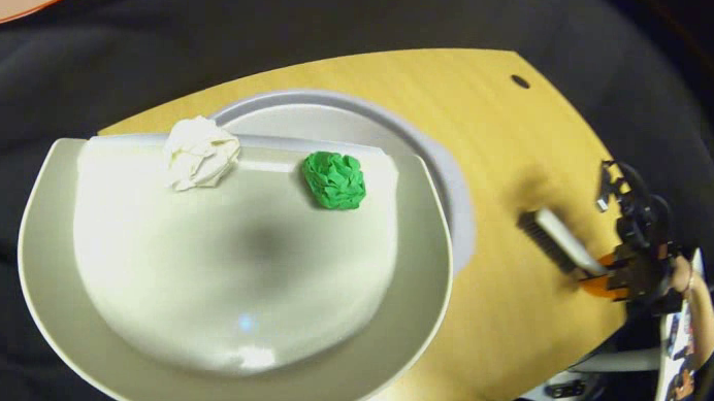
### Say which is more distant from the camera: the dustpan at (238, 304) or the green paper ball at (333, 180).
The green paper ball

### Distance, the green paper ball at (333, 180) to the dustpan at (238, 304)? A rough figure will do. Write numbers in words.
Eight centimetres

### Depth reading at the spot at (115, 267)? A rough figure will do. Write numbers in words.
Twelve centimetres

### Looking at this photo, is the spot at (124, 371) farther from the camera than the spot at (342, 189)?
No

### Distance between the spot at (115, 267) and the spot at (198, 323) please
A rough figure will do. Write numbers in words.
Five centimetres

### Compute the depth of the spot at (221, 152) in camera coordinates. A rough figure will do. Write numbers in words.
Fifteen centimetres

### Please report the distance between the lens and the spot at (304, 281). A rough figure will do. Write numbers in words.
Fifteen centimetres

